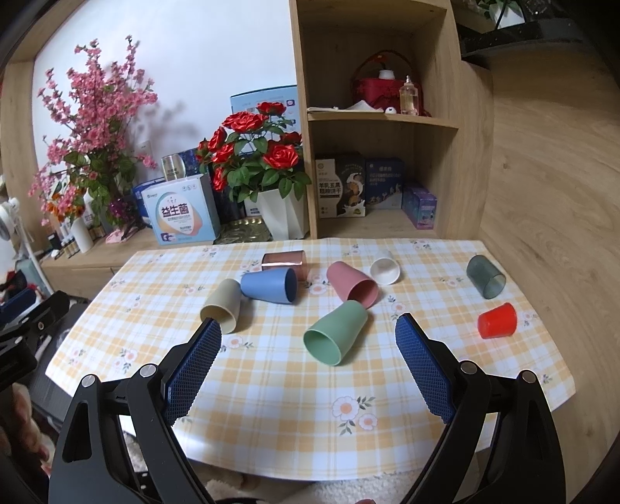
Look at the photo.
(1) Guess the length of the green cup at (332, 336). Measure in mm. Return JSON.
Solution: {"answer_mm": 119}
(2) Which one is more distant from the lens: the green cup at (332, 336) or the pink cup at (349, 282)? Return JSON.
Solution: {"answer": "pink cup"}
(3) Guess how far the beige cup at (223, 305) is from the lens. Measure in mm. Return JSON.
Solution: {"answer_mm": 402}
